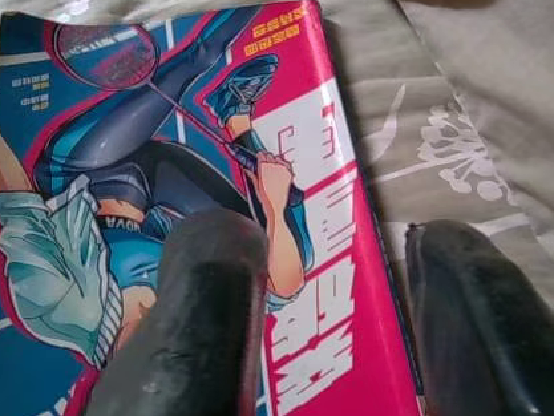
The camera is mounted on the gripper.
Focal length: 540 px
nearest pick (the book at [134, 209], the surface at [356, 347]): The surface at [356, 347].
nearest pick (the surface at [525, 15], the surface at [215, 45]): The surface at [525, 15].
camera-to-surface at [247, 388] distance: 6 cm.
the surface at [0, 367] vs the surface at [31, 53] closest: The surface at [0, 367].
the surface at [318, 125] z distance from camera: 22 cm.
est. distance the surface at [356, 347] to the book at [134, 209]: 10 cm.
